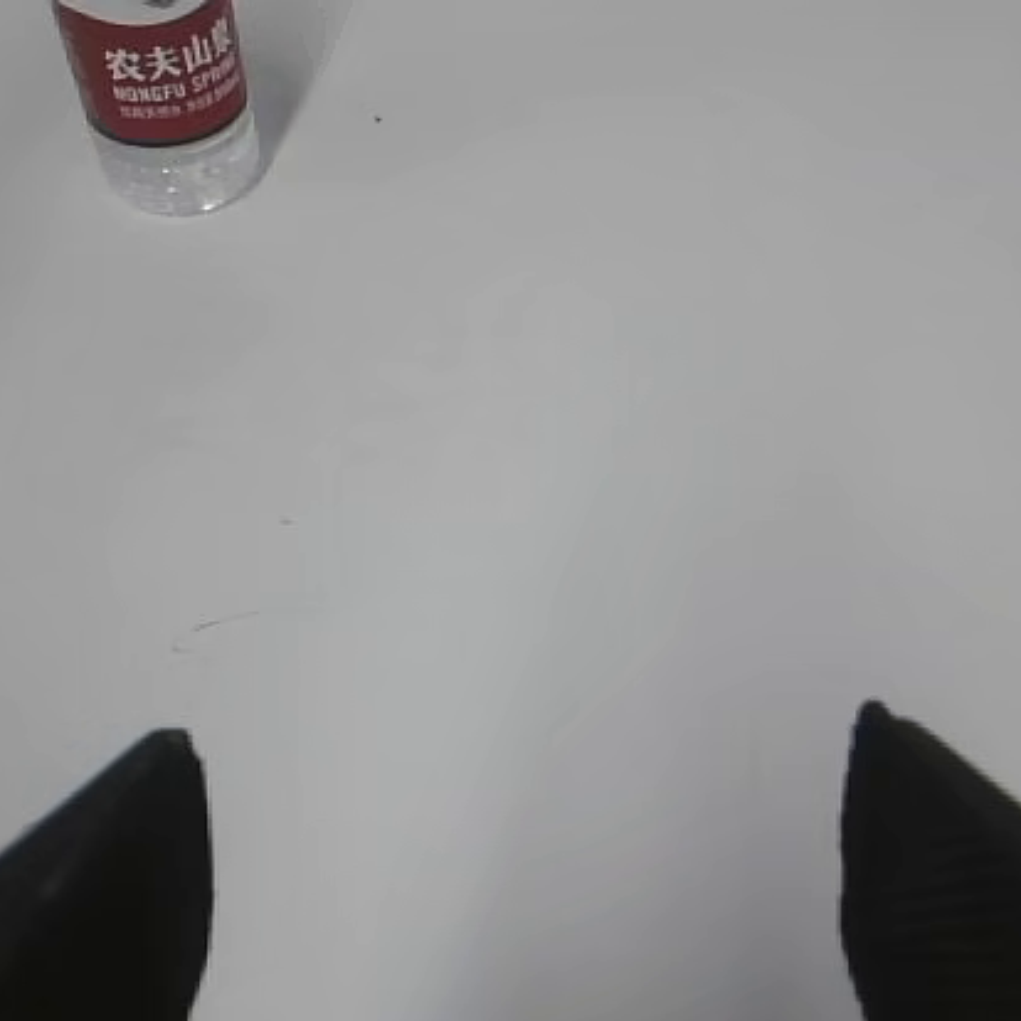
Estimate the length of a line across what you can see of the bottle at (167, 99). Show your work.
Physical span: about 6.3 cm
Endpoints: (85, 114), (248, 86)
Span in the image = sqrt((248 - 85)^2 + (114 - 86)^2) = 165 px
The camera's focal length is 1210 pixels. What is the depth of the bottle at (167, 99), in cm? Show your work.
Distance = focal length * physical span / span in the image = 1210 * 6.3 / 165 = 46.2 cm
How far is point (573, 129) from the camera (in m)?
0.543
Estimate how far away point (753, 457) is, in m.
0.430
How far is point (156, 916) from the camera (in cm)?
10.4
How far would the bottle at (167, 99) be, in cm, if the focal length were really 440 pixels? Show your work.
Distance = focal length * physical span / span in the image = 440 * 6.3 / 165 = 16.8 cm
